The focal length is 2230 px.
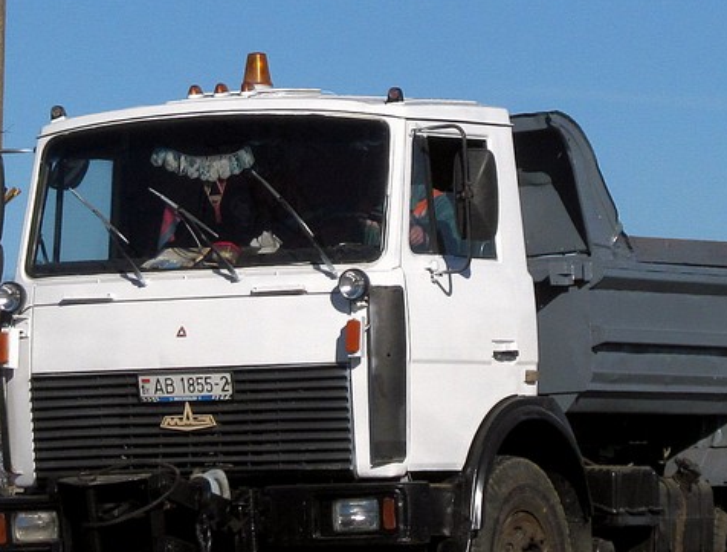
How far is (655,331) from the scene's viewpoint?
1214 centimetres

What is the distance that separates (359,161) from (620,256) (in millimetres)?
1885

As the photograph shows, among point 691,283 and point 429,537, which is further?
point 691,283

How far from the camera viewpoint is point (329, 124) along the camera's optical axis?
35.8 feet

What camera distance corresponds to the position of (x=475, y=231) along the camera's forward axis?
11186 millimetres

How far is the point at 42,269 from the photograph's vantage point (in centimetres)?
1125

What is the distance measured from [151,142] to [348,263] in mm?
1318

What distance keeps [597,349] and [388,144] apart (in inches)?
68.9

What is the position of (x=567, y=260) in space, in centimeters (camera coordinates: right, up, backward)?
(107, 8, -1166)

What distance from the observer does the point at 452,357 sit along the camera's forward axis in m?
10.8

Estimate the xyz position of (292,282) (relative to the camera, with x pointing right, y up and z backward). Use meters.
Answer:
(-0.34, -0.03, -10.54)

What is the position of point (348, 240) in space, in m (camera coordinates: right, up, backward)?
(-0.07, 0.17, -10.65)

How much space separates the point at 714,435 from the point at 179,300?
3.82 meters

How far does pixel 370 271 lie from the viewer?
10522mm

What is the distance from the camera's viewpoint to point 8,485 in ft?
37.3

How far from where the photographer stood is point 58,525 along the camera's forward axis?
10.7 metres

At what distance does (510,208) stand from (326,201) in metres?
1.17

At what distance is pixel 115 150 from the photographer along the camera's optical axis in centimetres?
1127

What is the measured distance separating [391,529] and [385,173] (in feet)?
5.73
